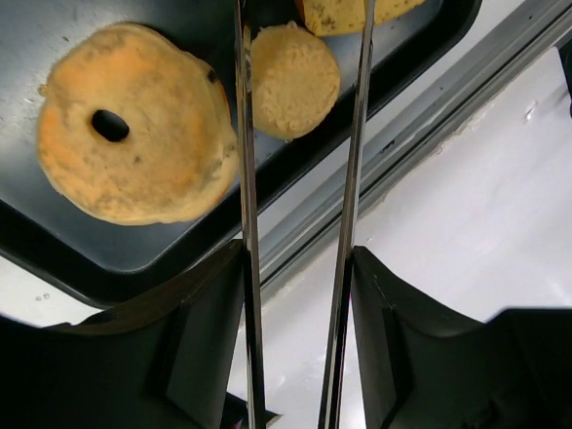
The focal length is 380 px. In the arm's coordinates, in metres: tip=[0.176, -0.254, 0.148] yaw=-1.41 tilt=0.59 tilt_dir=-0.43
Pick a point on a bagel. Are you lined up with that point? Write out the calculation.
Bagel: pixel (136, 136)
Where the gripper would land: (237, 159)
Error right in the image: about -0.057 m
Error up in the image: about 0.029 m
Image right, in the arm's axes = (cos(yaw), sin(yaw)) = (cos(-1.41), sin(-1.41)) = (0.160, -0.987)
Image up, in the arm's axes = (-sin(yaw), cos(yaw)) = (0.987, 0.160)
Move = error right * image right + error up * image up = -0.057 * (0.160, -0.987) + 0.029 * (0.987, 0.160) = (0.020, 0.061) m
Goal = tip + move = (0.176, -0.254) + (0.020, 0.061) = (0.196, -0.193) m
Distance to move = sqrt(0.020^2 + 0.061^2) = 0.064 m
Lined up (within 0.02 m)? 0.064 >= 0.02, so no
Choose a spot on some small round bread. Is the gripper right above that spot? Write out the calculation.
Small round bread: pixel (292, 80)
Where the gripper would land: (237, 159)
Error right in the image: about 0.030 m
Error up in the image: about 0.055 m
Image right, in the arm's axes = (cos(yaw), sin(yaw)) = (cos(-1.41), sin(-1.41)) = (0.160, -0.987)
Image up, in the arm's axes = (-sin(yaw), cos(yaw)) = (0.987, 0.160)
Move = error right * image right + error up * image up = 0.030 * (0.160, -0.987) + 0.055 * (0.987, 0.160) = (0.059, -0.021) m
Goal = tip + move = (0.176, -0.254) + (0.059, -0.021) = (0.235, -0.275) m
Distance to move = sqrt(0.059^2 + (-0.021)^2) = 0.063 m
Lined up (within 0.02 m)? 0.063 >= 0.02, so no
